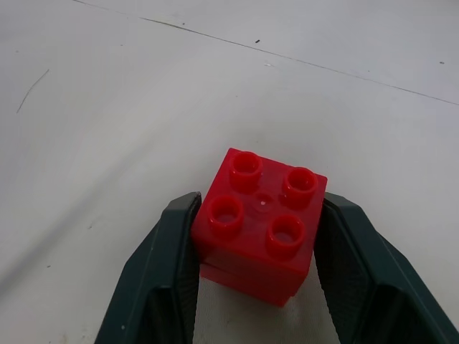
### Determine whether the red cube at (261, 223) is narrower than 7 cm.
Yes.

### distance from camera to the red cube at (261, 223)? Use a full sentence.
The camera is separated from the red cube at (261, 223) by 0.075 m.

